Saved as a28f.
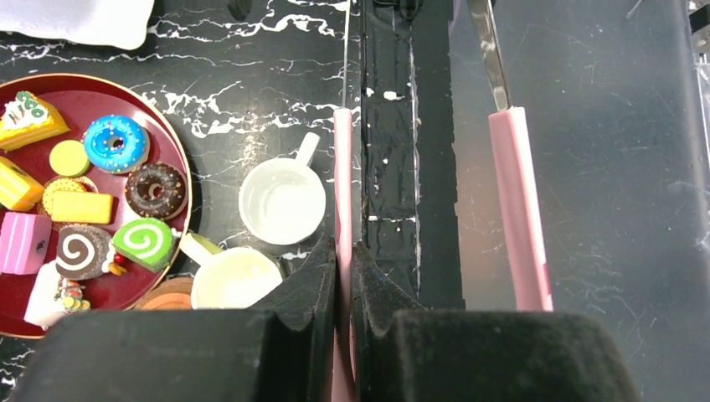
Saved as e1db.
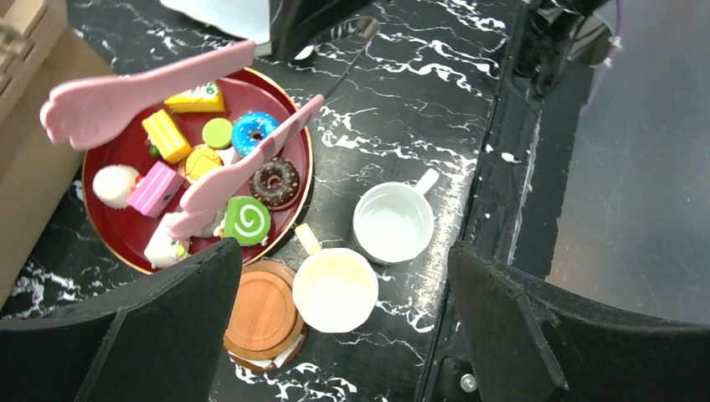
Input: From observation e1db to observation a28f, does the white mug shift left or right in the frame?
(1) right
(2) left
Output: 2
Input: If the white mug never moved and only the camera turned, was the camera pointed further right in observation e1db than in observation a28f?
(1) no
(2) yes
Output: 1
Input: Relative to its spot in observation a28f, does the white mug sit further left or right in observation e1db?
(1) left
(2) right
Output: 2
